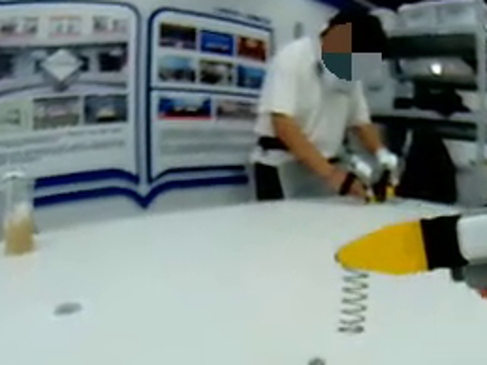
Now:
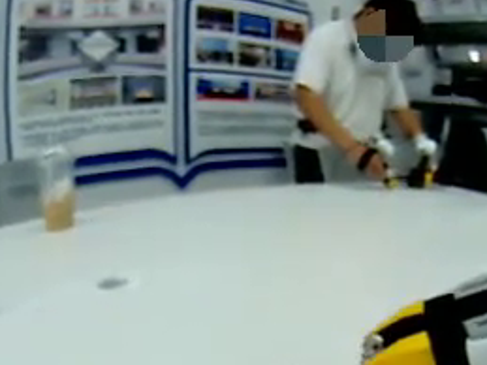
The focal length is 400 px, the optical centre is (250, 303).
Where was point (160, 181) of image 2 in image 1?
[123, 201]
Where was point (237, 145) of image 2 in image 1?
[199, 164]
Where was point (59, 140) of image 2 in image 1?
[22, 160]
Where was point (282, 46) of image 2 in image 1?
[244, 63]
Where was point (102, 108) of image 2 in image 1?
[65, 127]
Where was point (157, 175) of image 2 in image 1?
[119, 195]
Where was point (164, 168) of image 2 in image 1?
[126, 188]
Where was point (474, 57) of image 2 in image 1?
[436, 69]
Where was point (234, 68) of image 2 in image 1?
[195, 86]
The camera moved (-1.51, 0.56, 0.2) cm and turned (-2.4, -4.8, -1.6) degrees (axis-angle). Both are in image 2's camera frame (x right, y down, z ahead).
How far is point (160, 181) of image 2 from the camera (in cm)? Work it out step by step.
Same point in image 1: (123, 201)
Lens distortion: too large to triangulate
Estimated depth ≈ 223.6 cm
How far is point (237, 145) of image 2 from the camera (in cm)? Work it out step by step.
Same point in image 1: (199, 164)
Lens distortion: too large to triangulate
Estimated depth ≈ 241.8 cm
